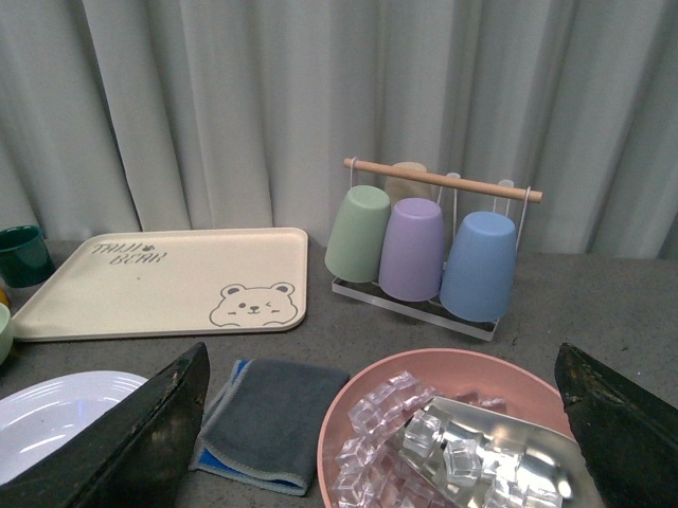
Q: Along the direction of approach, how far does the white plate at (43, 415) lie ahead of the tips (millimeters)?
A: Close to 194 millimeters.
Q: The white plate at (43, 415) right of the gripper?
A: No.
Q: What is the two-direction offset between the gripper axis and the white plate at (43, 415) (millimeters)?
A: Move 292 millimeters to the left and 260 millimeters down.
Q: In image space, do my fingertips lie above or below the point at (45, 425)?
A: The fingertips appear above the point at (45, 425) in the picture.
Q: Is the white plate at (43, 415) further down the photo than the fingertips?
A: Yes.
